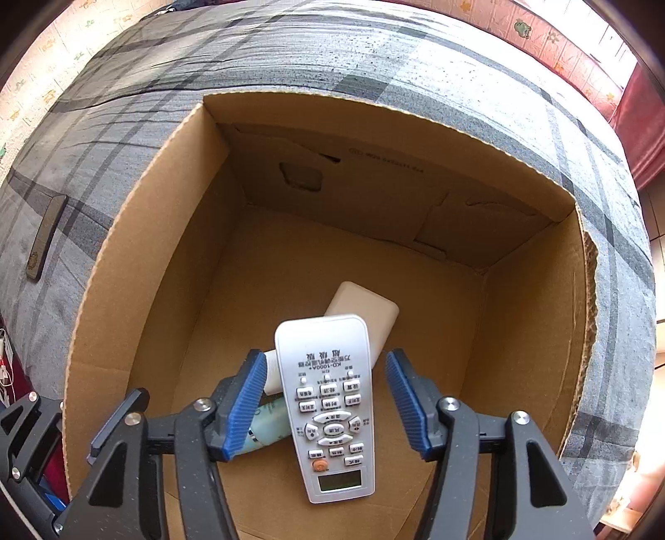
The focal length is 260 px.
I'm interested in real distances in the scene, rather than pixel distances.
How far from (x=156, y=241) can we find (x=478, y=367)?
0.215 metres

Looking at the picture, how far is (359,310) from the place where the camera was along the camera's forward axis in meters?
0.155

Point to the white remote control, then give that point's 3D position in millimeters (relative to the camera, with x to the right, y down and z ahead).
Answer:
[328,409], at (1, 67, 131)

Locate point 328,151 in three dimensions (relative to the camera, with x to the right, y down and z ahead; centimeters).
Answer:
(0.0, -7.5, 12.7)

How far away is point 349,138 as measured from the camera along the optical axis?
0.113m

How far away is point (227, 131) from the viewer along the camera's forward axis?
0.124 metres

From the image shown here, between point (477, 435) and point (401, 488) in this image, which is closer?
point (477, 435)

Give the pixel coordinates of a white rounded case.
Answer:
(366,314)

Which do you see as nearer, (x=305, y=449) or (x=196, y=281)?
(x=305, y=449)

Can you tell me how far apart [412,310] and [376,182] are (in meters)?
0.095

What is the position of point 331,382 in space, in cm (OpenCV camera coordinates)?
(0.2, 5.0, 13.0)

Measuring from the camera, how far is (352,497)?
0.431 feet

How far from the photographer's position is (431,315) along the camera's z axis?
0.179 meters

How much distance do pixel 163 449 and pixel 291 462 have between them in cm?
12.4

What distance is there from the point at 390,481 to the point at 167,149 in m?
0.256

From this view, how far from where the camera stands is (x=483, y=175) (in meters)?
0.099

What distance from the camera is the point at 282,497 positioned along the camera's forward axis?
14.7 centimetres

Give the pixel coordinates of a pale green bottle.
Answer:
(266, 428)

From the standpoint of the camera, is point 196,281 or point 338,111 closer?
point 338,111

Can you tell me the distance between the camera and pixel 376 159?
121mm
